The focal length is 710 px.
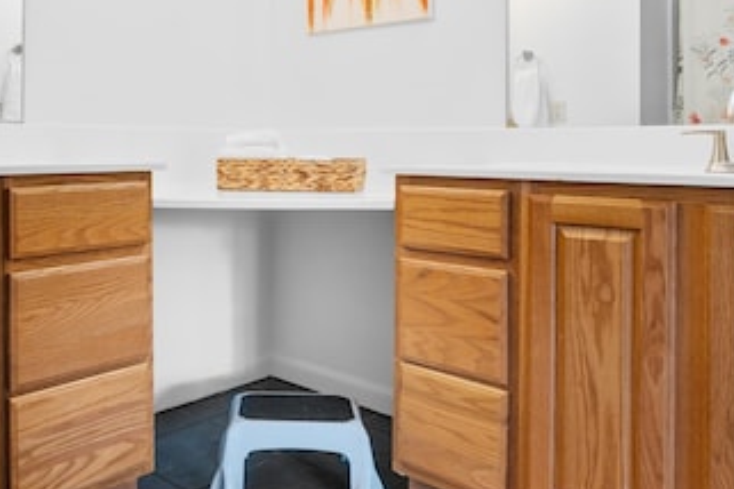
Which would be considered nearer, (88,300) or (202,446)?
(88,300)

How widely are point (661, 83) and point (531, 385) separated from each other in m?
0.89

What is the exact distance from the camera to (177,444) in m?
2.31

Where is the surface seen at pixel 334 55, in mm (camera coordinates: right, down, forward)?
(-124, -710, 2639)

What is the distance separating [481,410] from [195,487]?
2.74 ft

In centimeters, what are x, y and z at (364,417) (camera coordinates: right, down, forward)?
(-3, 59, 264)

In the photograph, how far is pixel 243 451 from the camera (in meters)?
1.93

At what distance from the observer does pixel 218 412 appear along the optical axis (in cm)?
259

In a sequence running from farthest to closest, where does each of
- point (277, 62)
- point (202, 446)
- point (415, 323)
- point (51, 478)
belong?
point (277, 62) > point (202, 446) > point (415, 323) > point (51, 478)

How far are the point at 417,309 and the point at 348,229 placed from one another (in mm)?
850

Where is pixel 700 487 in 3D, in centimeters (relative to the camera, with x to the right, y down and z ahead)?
(61, 45, 155)

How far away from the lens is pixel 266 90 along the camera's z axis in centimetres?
282

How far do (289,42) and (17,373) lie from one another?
1.71m

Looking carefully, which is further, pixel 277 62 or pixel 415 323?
pixel 277 62

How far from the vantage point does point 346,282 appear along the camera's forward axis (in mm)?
2737

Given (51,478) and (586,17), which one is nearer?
(51,478)

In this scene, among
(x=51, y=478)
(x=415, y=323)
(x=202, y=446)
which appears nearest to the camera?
(x=51, y=478)

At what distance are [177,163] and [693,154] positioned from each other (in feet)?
5.16

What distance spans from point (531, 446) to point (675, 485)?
29 centimetres

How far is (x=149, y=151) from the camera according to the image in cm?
237

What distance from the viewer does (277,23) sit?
276cm

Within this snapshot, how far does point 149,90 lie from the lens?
2.37 metres

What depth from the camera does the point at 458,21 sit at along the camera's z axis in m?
2.36
